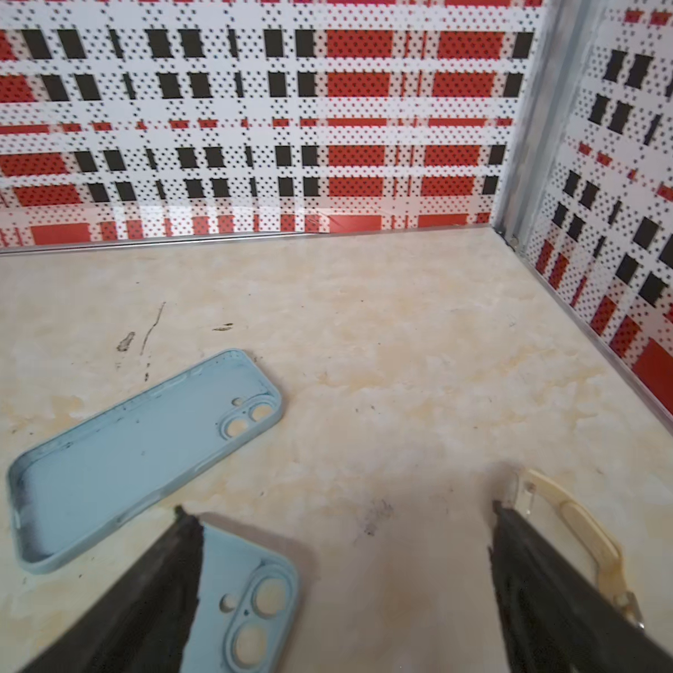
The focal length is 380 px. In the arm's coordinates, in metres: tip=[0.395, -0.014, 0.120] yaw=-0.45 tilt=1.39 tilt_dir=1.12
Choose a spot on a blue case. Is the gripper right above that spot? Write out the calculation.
Blue case: at (261, 606)
Going straight down, the gripper lands: below the image
Error right in the image ~ -0.039 m
Error up in the image ~ 0.022 m
Image right, in the arm's axes = (cos(yaw), sin(yaw)) = (cos(-0.45), sin(-0.45)) = (0.900, -0.435)
Image up, in the arm's axes = (-sin(yaw), cos(yaw)) = (0.435, 0.900)
Move = error right * image right + error up * image up = -0.039 * (0.900, -0.435) + 0.022 * (0.435, 0.900) = (-0.026, 0.037) m
Goal = tip + move = (0.395, -0.014) + (-0.026, 0.037) = (0.369, 0.023) m
Length of the move = sqrt((-0.026)**2 + 0.037**2) = 0.045 m
Lined up (within 0.02 m)? 0.045 >= 0.02, so no
